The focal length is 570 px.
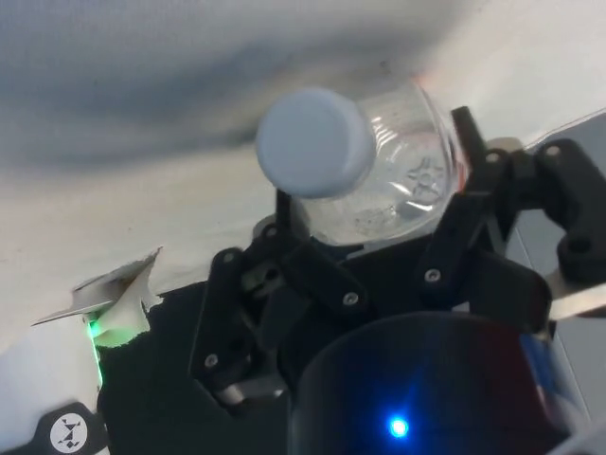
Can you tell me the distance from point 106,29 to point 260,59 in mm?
55

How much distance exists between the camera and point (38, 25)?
119mm

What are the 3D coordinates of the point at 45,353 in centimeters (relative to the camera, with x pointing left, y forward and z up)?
(25.3, 56.7, -11.3)

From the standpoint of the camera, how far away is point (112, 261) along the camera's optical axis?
0.452 meters

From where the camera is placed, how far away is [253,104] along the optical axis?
0.213 m

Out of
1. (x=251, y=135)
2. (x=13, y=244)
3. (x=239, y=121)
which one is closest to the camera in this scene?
(x=239, y=121)

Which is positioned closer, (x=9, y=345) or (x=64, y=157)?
(x=64, y=157)

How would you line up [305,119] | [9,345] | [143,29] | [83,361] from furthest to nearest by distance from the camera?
[83,361], [9,345], [305,119], [143,29]

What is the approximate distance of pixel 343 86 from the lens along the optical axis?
226mm

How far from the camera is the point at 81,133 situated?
0.184 m

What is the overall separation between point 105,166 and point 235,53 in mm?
86

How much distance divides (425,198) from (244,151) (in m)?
0.100

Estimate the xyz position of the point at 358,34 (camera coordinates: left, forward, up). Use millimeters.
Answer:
(-17, 182, 64)

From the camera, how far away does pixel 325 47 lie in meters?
0.183

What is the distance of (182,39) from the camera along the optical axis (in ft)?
0.480

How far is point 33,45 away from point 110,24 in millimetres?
17

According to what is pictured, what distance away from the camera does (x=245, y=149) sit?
0.888 ft

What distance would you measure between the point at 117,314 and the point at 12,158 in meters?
0.471

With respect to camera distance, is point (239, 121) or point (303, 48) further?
point (239, 121)

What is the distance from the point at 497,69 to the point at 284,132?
0.556ft

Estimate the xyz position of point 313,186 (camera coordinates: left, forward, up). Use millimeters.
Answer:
(-3, 163, 14)

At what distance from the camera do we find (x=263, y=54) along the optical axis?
0.173 meters

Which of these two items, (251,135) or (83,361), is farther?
(83,361)
